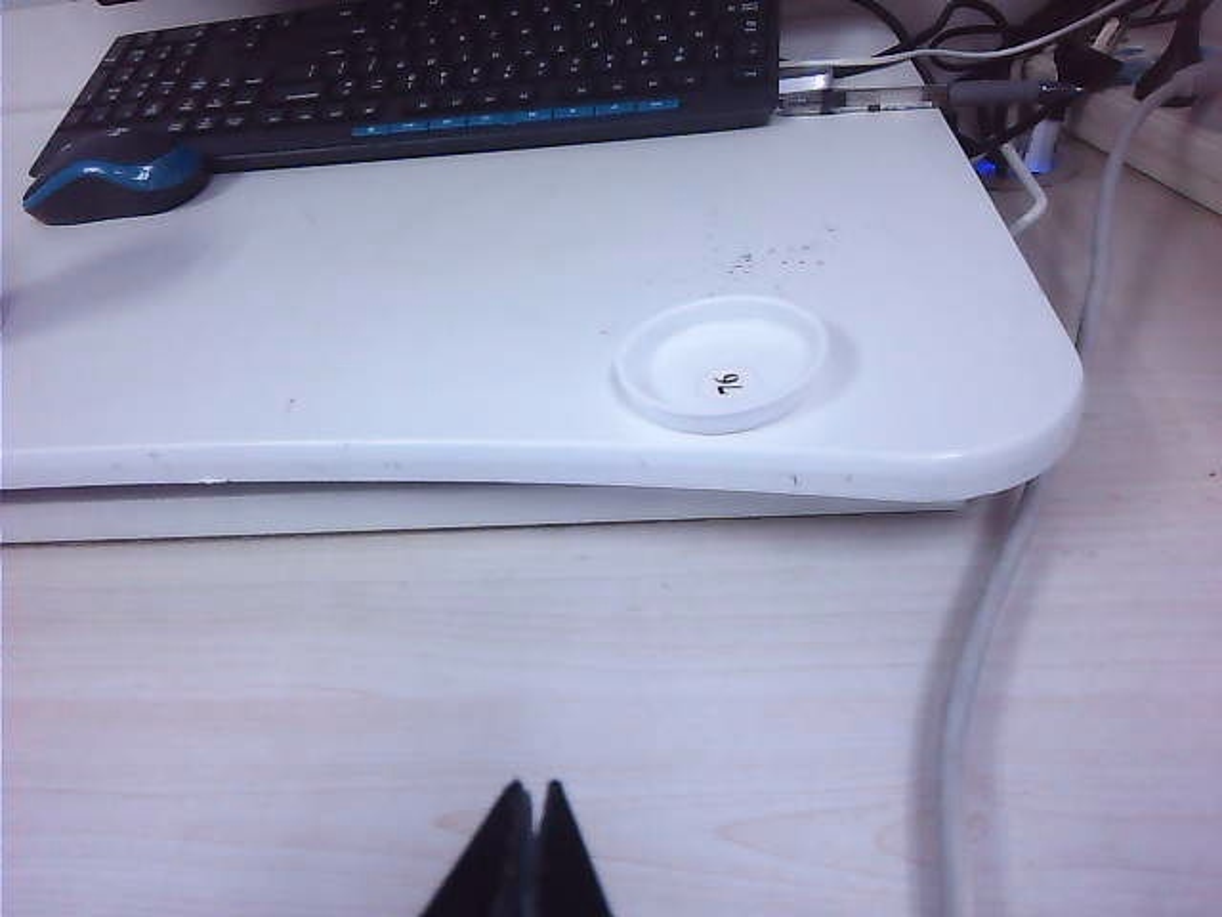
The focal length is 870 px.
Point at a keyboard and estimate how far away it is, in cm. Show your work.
Location: (379, 77)
Edge pixels: (73, 104), (778, 47)
Span in pixels = √((778 − 73)² + (104 − 47)²) = 707 px
Physical span ≈ 43.5 cm
Distance = focal length × physical span / span in pixels = 870 × 43.5 / 707 = 53.5 cm
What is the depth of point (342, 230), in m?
0.422
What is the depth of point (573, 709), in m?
0.260
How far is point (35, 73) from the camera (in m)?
0.664
